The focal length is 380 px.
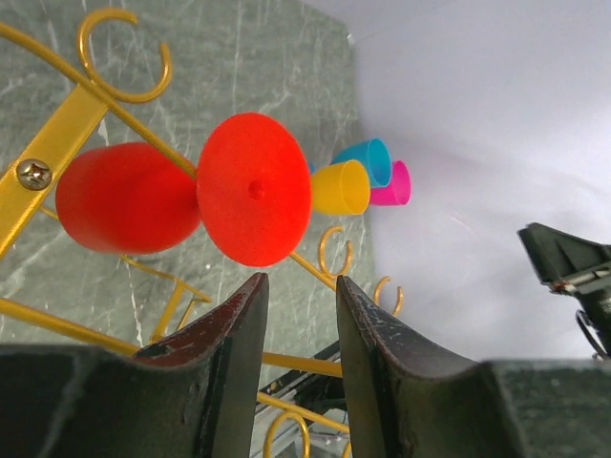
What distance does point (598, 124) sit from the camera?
0.65m

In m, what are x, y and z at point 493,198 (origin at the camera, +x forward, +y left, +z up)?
(0.777, -0.394, 0.068)

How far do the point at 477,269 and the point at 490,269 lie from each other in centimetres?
2.5

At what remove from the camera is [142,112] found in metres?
0.49

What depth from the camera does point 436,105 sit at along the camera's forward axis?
0.82 m

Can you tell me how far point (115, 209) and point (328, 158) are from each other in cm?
61.7

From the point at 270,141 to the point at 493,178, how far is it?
714 mm

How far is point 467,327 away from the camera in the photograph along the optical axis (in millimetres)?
852

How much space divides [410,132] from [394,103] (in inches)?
3.20

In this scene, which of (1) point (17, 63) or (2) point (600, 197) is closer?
(1) point (17, 63)

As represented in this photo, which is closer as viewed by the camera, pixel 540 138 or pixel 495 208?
pixel 540 138

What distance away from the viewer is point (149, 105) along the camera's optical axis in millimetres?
494

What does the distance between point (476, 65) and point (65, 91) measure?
73.4cm

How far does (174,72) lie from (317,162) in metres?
0.33

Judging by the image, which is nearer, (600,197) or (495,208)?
(600,197)

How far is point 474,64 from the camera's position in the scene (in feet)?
2.50

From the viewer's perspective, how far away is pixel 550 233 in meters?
0.47

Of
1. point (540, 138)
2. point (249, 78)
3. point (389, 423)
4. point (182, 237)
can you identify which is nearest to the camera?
point (389, 423)

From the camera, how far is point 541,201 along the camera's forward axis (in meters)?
0.72

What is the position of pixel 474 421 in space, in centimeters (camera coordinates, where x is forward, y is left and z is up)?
(3.8, -1.7, -2.0)

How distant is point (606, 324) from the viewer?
45.2cm

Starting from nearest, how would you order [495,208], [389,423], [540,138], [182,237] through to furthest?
[389,423], [182,237], [540,138], [495,208]

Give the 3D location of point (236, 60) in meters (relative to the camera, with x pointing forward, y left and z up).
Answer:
(0.613, 0.113, 0.282)
